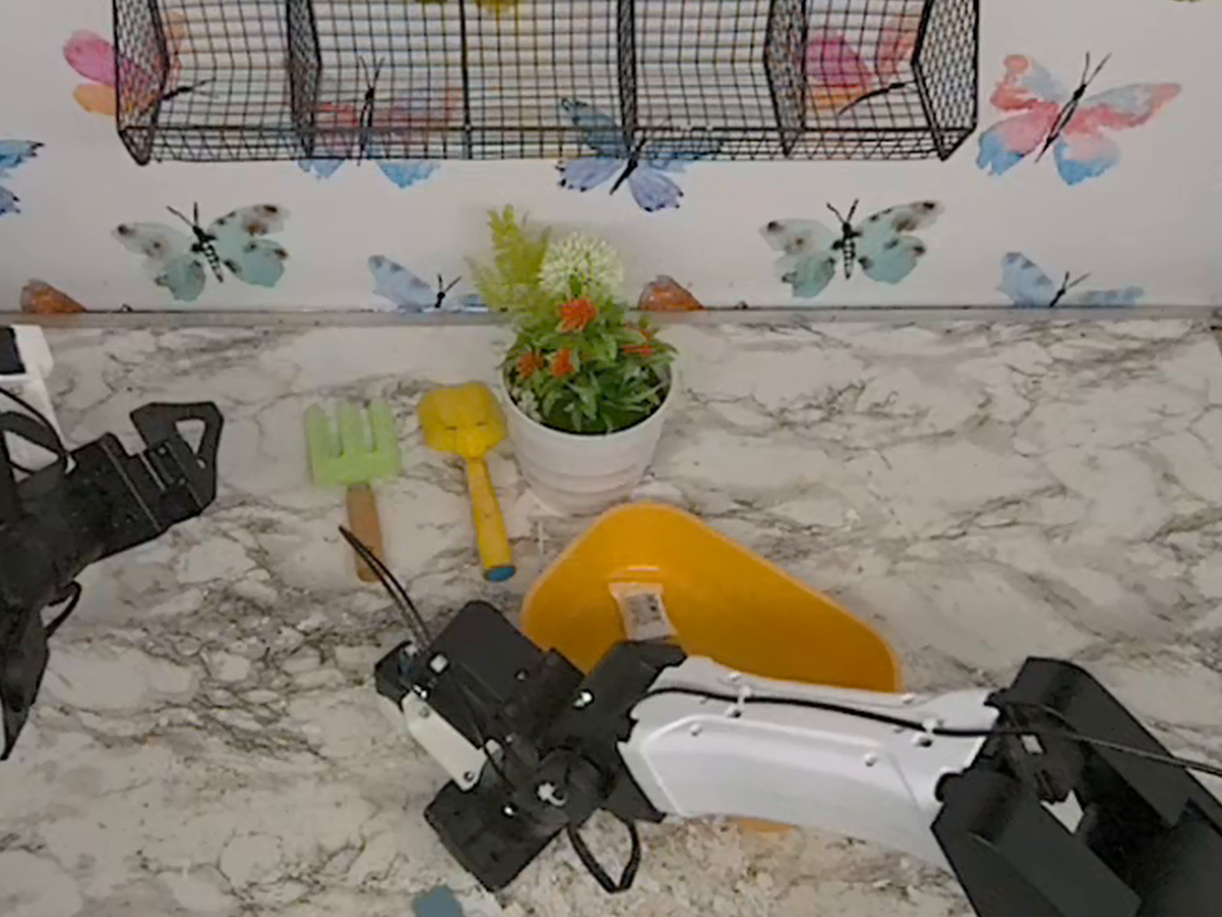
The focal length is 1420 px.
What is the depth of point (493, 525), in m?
1.078
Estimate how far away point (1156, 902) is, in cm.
52.6
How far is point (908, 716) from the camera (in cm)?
57.2
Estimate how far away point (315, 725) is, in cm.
99.2
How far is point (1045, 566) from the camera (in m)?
1.077
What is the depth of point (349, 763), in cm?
96.9
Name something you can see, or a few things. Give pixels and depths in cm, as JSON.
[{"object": "yellow toy shovel", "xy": [466, 419], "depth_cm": 113.6}, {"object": "green garden fork wooden handle", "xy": [346, 455], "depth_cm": 113.7}, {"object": "white pot artificial plant", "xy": [585, 378], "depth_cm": 98.6}]
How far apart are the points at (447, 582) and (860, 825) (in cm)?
51.7
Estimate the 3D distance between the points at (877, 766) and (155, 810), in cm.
55.8
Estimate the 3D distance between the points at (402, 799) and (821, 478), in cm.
42.4
